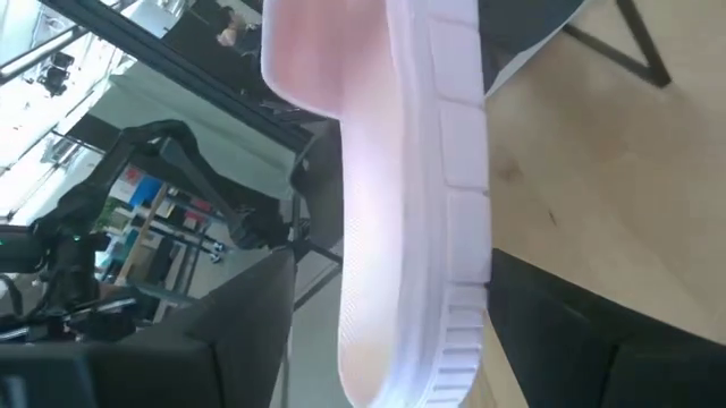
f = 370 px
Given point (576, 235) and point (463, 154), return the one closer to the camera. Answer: point (463, 154)
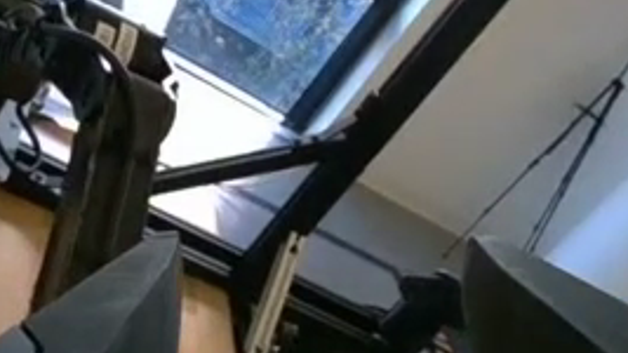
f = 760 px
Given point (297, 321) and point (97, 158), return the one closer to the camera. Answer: point (97, 158)
